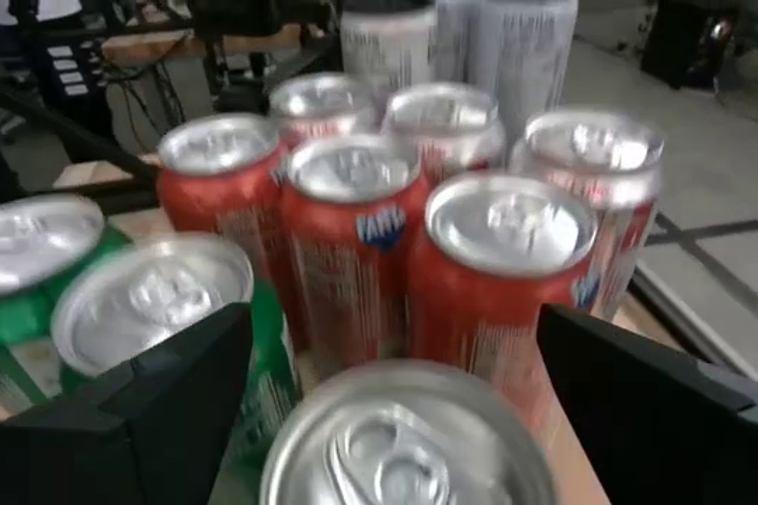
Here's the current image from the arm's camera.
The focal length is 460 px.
**Current distance from fingertips to the green soda can at (3, 258) (cm)? Round it.**
13 cm

